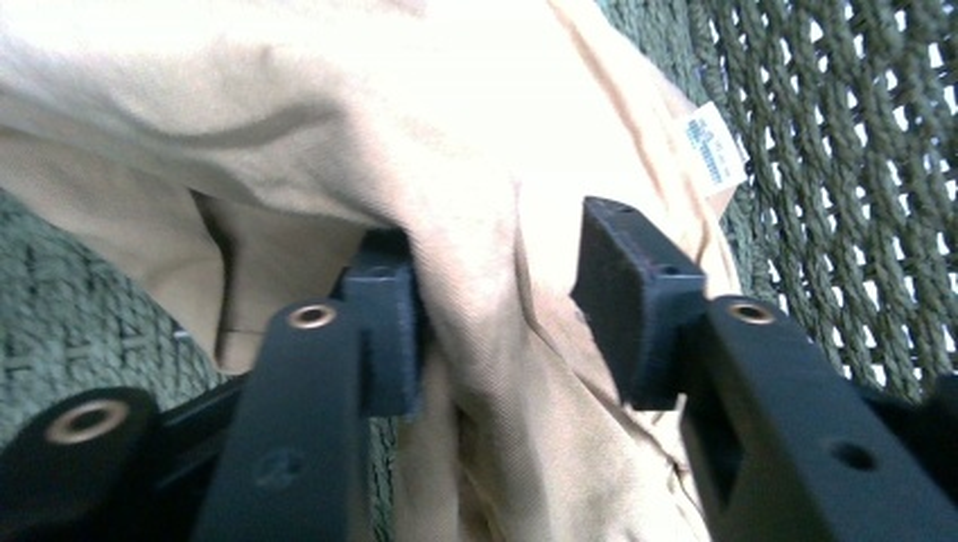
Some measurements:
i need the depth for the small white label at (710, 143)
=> 0.179 metres.
